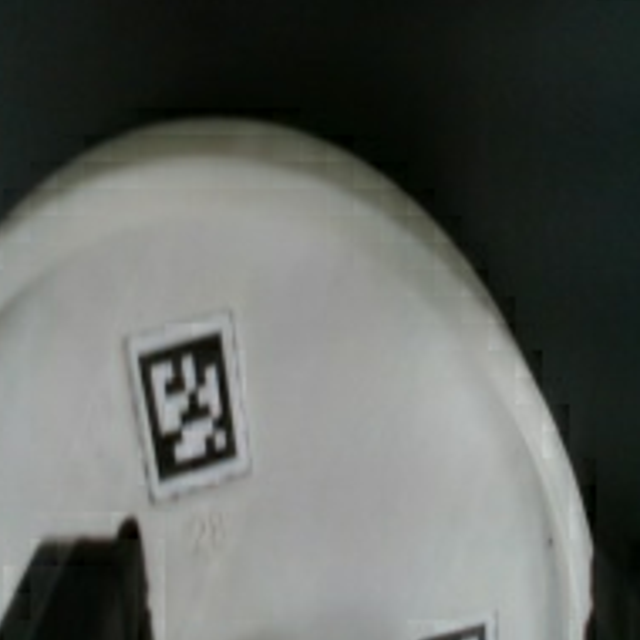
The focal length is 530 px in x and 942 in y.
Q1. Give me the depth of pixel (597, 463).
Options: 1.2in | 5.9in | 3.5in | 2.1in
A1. 5.9in

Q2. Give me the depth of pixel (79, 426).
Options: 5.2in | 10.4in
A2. 5.2in

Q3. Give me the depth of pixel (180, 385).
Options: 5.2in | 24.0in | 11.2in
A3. 5.2in

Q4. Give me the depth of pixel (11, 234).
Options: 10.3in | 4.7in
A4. 4.7in

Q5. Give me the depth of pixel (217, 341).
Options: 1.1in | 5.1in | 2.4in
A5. 5.1in

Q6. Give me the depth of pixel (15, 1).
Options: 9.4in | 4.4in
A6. 4.4in

